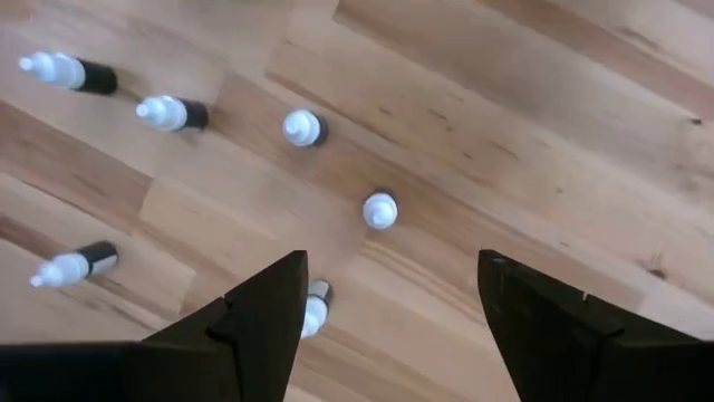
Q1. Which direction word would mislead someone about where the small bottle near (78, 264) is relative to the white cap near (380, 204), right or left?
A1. right

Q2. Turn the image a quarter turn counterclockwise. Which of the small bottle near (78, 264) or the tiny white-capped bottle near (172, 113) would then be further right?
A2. the small bottle

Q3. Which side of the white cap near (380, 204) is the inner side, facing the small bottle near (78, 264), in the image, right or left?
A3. left

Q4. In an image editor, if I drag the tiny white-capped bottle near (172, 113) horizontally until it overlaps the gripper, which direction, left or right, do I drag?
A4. right

